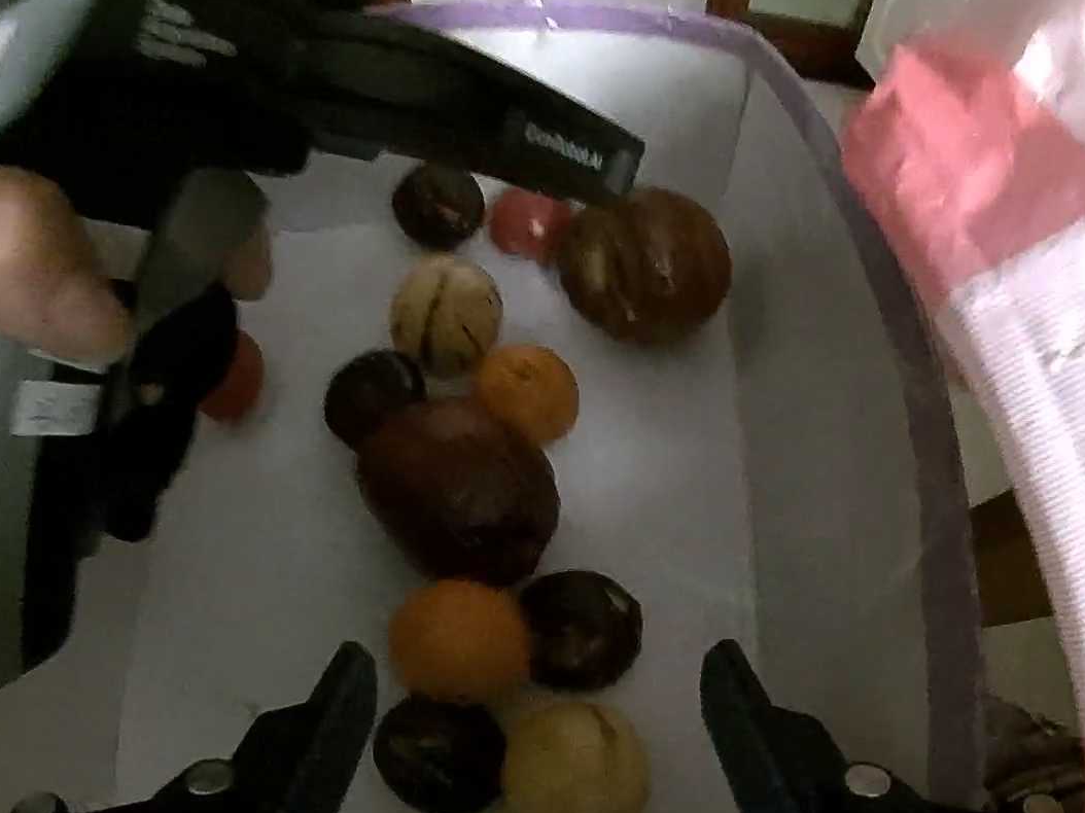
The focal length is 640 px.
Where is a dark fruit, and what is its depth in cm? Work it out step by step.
Location: (584, 628)
Edge pixels: (531, 640), (642, 620)
Span in the image = sqrt((642 - 531)**2 + (640 - 620)**2) = 113 px
True span ~ 3.6 cm
Distance = focal length * true span / span in the image = 640 * 3.6 / 113 = 20.4 cm
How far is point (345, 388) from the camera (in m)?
0.226
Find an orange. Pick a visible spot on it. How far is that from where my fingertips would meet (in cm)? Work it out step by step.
Where the fingertips would meet: at (542, 675), depth ~ 12.9 cm
Orange: at (459, 640), depth ~ 18.1 cm
Forward = object depth - fingertip depth = 18.1 - 12.9 = 5.2 cm
Right of the fingertips ~ -2.4 cm
Down from the fingertips ~ 0.4 cm
Total distance = sqrt(forward**2 + right**2 + down**2) = sqrt(5.2**2 + (-2.4)**2 + 0.4**2) = 5.7 cm
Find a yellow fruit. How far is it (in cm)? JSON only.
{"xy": [574, 765], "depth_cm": 16.9}
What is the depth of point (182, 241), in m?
0.092
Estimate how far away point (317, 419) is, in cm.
24.8
